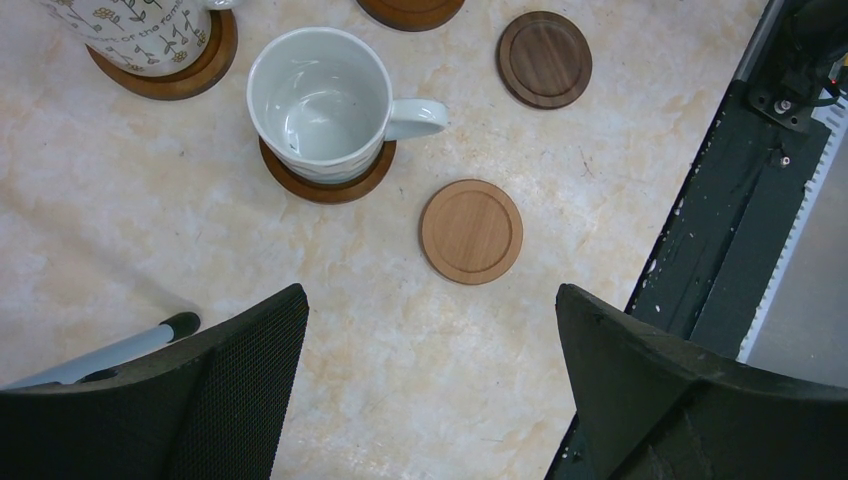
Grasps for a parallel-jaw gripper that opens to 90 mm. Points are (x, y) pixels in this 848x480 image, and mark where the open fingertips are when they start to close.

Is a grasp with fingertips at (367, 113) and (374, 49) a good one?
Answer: No

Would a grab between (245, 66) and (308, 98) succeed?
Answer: Yes

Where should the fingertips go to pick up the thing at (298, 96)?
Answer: [[264, 163], [395, 149]]

